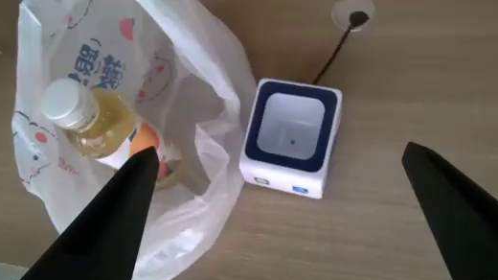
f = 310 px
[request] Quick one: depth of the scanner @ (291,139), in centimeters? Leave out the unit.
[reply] 32.5
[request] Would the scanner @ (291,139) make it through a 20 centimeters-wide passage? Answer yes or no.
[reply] Yes
